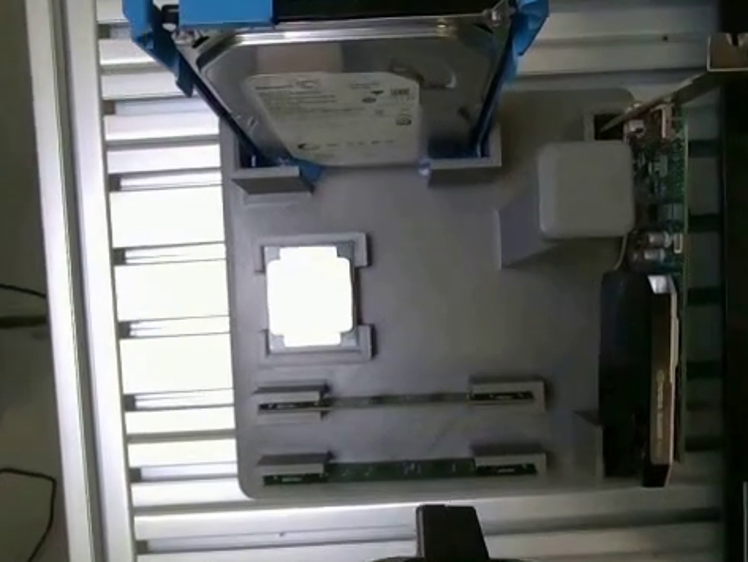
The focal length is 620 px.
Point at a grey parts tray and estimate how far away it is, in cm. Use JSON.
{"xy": [416, 314], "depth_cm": 32.6}
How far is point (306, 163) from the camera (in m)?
0.304
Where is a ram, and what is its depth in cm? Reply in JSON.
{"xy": [400, 469], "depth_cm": 32.8}
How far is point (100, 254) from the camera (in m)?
0.334
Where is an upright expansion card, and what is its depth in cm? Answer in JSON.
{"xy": [650, 314], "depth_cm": 25.3}
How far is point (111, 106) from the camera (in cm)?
33.4
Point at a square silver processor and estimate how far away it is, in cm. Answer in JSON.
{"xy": [313, 299], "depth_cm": 31.3}
